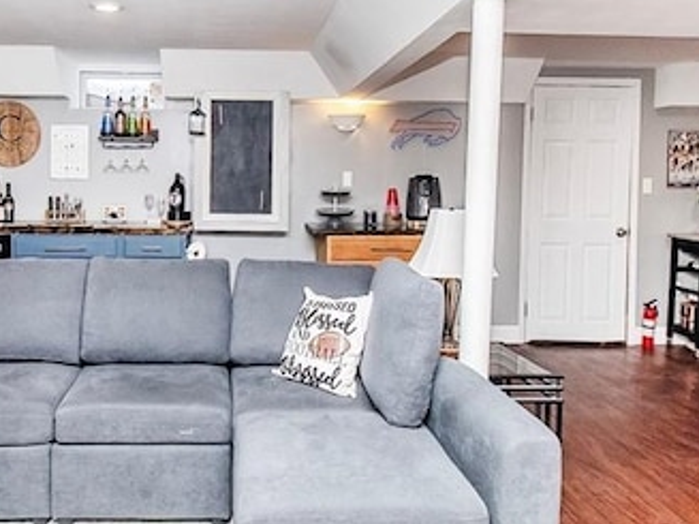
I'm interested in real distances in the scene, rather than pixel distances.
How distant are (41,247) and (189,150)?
4.85 feet

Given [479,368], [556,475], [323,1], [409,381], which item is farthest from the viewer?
[323,1]

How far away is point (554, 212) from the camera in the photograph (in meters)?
6.27

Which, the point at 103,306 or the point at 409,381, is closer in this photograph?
the point at 409,381

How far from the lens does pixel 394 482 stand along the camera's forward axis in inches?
82.0

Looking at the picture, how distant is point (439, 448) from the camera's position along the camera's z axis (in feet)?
7.83

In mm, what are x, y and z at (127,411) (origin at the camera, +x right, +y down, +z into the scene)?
(-840, 564, 2644)

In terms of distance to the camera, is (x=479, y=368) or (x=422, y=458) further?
(x=479, y=368)

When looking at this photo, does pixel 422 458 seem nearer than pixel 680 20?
Yes

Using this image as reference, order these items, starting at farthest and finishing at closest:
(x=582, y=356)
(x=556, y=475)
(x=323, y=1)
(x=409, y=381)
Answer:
1. (x=582, y=356)
2. (x=323, y=1)
3. (x=409, y=381)
4. (x=556, y=475)

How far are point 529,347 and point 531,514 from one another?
4.28 meters

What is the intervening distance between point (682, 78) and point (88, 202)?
4816mm

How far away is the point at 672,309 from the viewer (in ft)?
20.9

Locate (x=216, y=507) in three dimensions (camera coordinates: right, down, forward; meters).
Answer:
(-0.51, 0.93, 2.72)

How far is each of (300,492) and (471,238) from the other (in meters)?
1.33

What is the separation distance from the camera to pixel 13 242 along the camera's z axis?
5.17 metres

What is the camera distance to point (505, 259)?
6203 millimetres

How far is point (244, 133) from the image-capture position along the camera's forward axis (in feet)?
19.1

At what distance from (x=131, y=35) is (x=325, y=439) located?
148 inches

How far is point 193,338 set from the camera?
10.6ft

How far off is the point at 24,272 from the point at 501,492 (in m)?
2.35

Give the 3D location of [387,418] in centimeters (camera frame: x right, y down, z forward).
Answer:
(12, 54, 257)

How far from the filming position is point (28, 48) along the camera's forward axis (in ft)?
17.6
